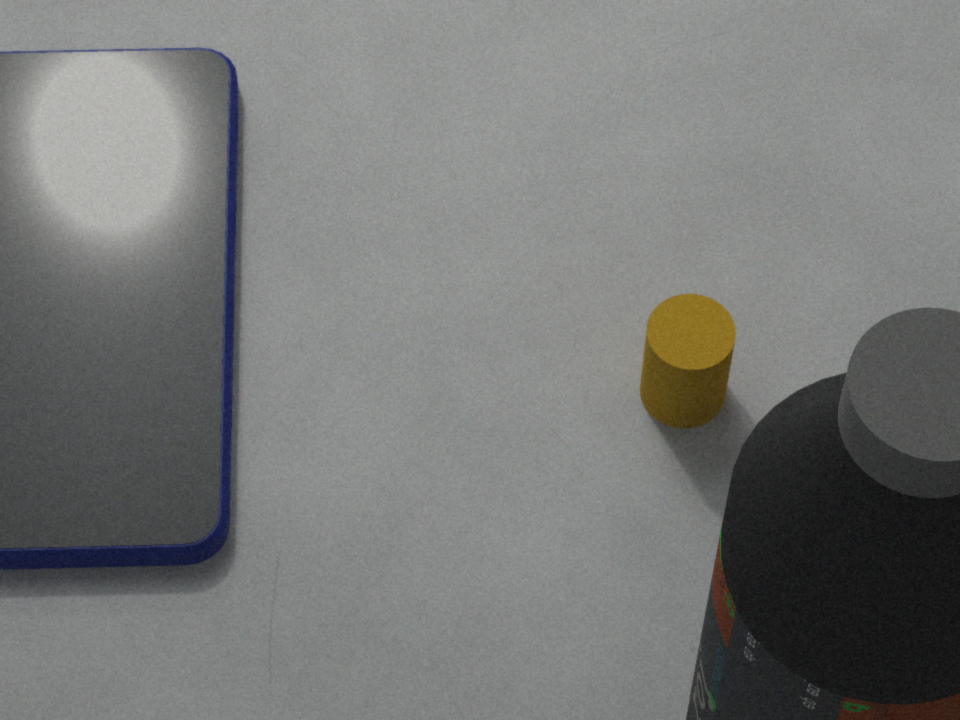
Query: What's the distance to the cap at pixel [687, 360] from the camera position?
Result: 59.7 cm
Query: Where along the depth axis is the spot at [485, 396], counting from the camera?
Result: 62.4 cm
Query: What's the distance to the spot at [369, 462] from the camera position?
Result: 61.5 cm
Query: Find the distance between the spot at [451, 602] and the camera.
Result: 59.6 cm
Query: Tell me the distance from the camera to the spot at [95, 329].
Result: 62.3 cm
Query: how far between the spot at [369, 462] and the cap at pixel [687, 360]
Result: 7.8 cm
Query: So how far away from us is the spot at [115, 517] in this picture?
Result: 59.8 cm
